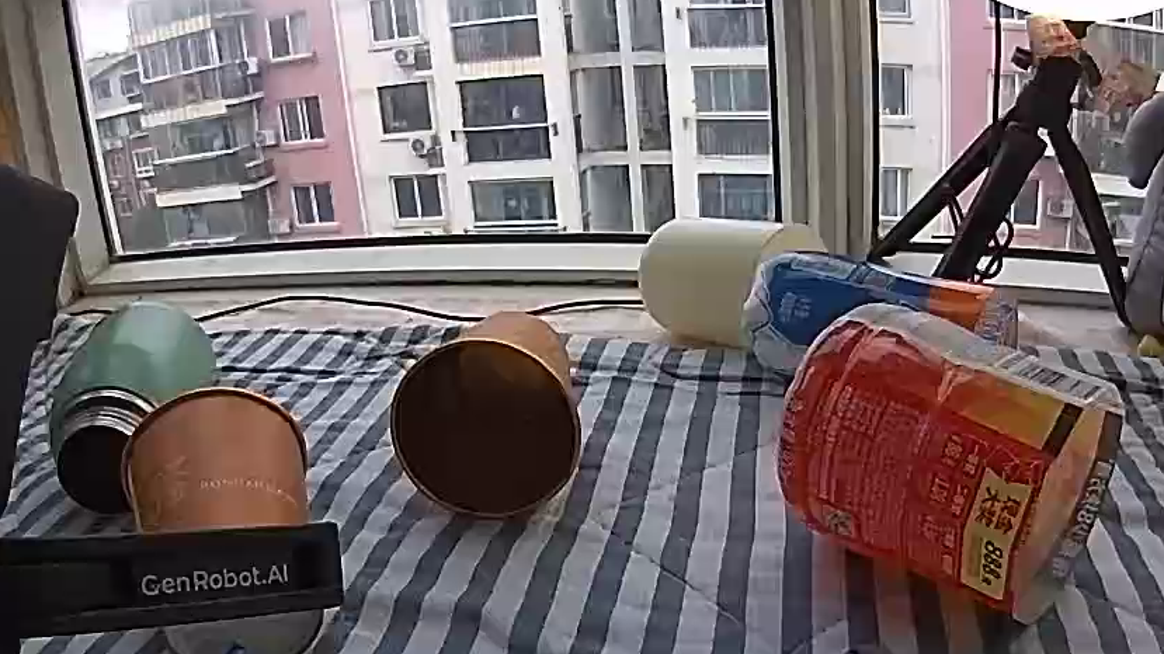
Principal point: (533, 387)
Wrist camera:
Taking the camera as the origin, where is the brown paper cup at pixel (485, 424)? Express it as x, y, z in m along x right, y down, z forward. (-0.023, 0.003, 0.356)
